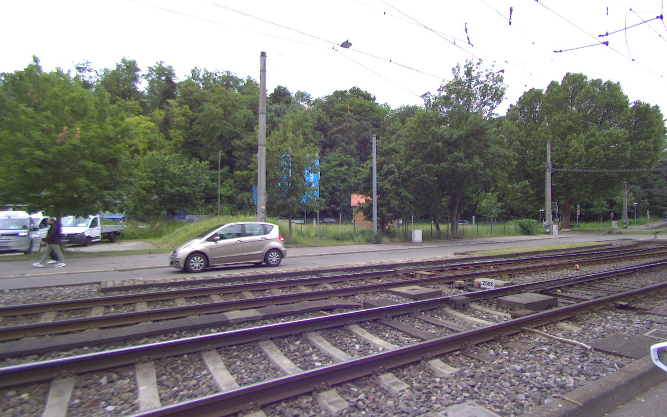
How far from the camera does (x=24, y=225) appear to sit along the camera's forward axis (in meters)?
16.0

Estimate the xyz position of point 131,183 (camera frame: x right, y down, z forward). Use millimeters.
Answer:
(-10247, -1339, 17113)

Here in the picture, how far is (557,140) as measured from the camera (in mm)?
47404

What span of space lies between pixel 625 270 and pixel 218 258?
12.3 m

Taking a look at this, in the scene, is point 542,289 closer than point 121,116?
Yes

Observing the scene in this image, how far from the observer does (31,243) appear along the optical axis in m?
15.4

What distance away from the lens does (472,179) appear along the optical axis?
2570 centimetres

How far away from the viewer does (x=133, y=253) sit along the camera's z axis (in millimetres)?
15212

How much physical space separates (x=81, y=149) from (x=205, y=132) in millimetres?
56287

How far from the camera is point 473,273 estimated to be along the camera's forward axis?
9052mm

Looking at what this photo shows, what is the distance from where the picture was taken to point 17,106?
544 inches

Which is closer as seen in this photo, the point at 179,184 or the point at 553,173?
the point at 179,184

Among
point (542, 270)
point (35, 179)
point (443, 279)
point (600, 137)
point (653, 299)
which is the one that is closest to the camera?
point (653, 299)

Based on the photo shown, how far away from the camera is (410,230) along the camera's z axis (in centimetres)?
2689

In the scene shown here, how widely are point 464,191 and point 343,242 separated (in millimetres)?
14329

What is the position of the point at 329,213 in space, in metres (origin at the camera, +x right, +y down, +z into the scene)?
(-1.28, 0.50, 65.43)

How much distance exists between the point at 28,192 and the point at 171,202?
20.3 m

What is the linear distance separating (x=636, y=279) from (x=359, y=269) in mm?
6933

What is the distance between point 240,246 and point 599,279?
1019 cm

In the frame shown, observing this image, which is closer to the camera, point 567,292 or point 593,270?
point 567,292

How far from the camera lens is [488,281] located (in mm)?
7951

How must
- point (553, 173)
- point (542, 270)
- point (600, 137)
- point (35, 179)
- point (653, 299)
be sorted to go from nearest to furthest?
point (653, 299)
point (542, 270)
point (35, 179)
point (600, 137)
point (553, 173)

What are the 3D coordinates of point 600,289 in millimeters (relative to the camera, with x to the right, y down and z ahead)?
(5754, 1643, 7454)
